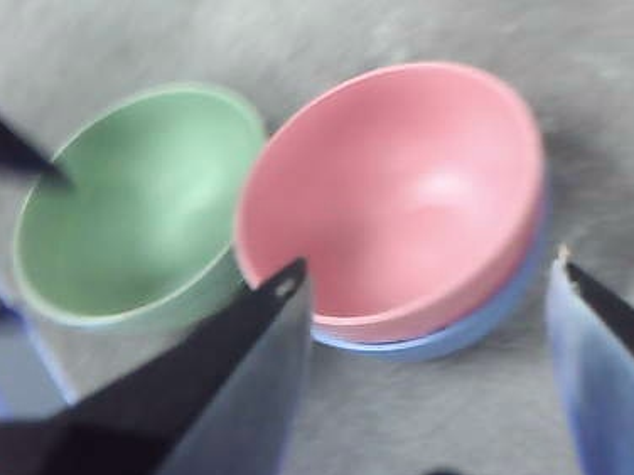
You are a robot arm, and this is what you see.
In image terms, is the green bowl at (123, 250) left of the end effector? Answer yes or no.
Yes

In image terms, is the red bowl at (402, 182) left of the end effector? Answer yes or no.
Yes

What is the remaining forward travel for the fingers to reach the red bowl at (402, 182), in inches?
Approximately 11.0 in.

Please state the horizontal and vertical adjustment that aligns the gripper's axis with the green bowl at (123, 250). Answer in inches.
Left: 7.5 in and down: 6.6 in.

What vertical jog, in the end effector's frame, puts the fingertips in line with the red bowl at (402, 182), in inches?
Down: 4.5 in.

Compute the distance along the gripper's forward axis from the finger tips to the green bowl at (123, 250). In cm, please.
Approximately 30.0 cm.

